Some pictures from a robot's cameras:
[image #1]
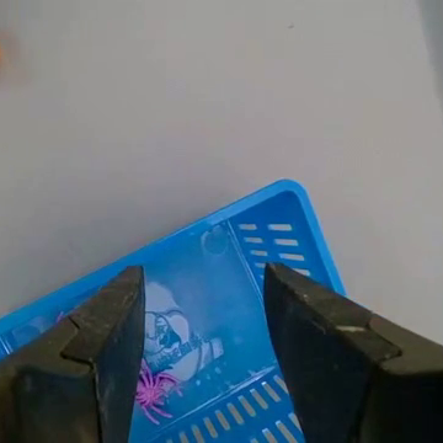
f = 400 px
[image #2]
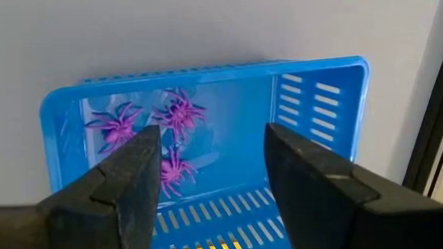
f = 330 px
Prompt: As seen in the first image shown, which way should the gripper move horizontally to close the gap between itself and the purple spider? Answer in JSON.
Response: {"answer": "left"}

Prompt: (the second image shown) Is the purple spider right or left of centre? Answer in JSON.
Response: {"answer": "left"}

